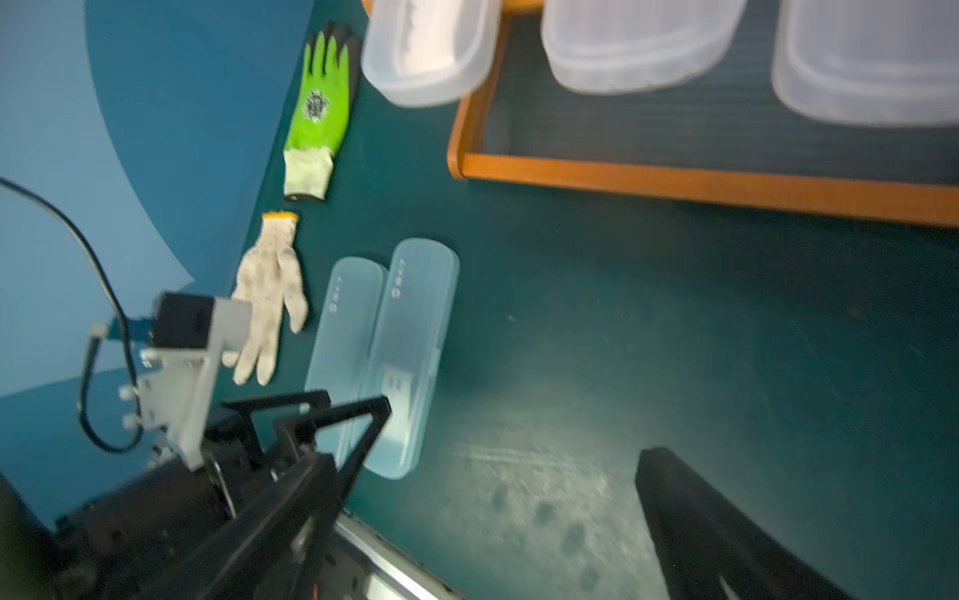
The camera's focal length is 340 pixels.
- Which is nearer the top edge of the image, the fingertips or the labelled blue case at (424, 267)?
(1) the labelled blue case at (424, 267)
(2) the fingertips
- (1) the labelled blue case at (424, 267)
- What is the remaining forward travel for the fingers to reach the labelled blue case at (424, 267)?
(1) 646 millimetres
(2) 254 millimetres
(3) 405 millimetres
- (2) 254 millimetres
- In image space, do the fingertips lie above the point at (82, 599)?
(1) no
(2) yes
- (2) yes
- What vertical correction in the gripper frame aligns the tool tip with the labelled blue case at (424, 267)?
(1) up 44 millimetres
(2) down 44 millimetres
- (2) down 44 millimetres
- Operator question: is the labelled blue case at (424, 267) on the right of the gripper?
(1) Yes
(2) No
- (2) No
